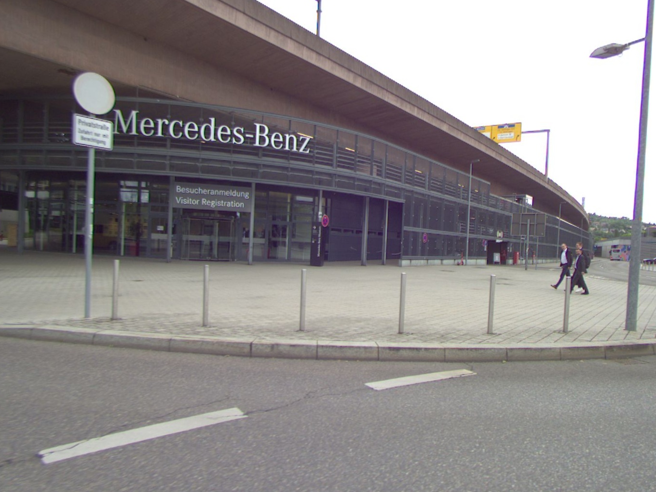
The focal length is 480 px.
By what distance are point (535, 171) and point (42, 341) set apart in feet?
202

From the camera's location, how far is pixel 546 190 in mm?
73490

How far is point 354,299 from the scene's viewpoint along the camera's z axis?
37.4 feet

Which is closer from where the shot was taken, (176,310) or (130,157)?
(176,310)

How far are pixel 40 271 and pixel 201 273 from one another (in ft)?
17.0

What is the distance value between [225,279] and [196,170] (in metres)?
7.56

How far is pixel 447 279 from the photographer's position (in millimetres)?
21003

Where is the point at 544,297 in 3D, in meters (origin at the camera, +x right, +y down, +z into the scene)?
(6.38, 1.46, 13.93)

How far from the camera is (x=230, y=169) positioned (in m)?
22.5

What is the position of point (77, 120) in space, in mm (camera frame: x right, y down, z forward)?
(-3851, -1855, 7472)

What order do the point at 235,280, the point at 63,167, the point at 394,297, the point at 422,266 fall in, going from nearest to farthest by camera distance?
the point at 394,297 → the point at 235,280 → the point at 63,167 → the point at 422,266

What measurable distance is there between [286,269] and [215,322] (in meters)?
14.3

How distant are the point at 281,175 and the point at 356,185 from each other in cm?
407

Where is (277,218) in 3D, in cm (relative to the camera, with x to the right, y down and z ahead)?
(-350, -183, 3327)

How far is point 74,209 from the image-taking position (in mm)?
26914

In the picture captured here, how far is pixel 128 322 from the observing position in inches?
283

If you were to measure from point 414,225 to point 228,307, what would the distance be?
911 inches

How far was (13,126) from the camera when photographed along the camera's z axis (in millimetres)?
22695

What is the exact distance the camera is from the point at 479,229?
4537cm

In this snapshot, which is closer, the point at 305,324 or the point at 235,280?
the point at 305,324

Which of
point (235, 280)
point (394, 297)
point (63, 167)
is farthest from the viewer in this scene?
point (63, 167)

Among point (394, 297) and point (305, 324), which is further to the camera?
point (394, 297)

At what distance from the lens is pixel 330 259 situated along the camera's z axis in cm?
3064
